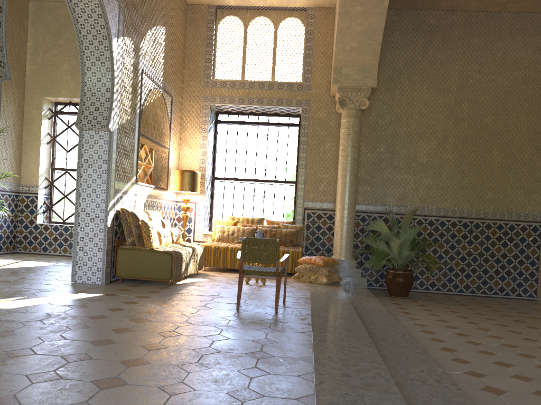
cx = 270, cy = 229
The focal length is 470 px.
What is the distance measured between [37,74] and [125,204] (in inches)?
290

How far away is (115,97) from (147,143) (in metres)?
2.57

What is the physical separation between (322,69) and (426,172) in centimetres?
436

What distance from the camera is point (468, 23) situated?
13.7 m

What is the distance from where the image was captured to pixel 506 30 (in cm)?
1361

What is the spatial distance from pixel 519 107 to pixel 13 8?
1522 centimetres

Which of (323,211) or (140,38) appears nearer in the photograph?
(140,38)

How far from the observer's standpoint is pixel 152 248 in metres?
9.81

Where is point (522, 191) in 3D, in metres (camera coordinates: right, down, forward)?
(7.34, -1.08, 13.61)

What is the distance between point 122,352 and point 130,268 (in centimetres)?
499

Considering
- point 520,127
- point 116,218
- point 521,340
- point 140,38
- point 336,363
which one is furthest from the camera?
point 520,127

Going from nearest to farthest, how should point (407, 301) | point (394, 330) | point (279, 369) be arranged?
1. point (279, 369)
2. point (394, 330)
3. point (407, 301)

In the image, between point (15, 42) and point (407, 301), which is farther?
point (15, 42)

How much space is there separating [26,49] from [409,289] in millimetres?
13670

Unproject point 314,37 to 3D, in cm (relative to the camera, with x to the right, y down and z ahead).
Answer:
(132, -574, 1403)

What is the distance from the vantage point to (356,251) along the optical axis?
13.3 m

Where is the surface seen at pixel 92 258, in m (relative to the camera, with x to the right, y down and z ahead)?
(-3.60, 0.60, 9.47)

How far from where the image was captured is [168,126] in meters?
13.1

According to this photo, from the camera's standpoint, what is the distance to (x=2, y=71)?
605 centimetres

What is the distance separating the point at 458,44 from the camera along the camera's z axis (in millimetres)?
13708

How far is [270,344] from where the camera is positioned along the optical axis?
18.7ft

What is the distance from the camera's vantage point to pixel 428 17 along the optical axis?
13761 mm

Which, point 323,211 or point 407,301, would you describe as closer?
point 407,301
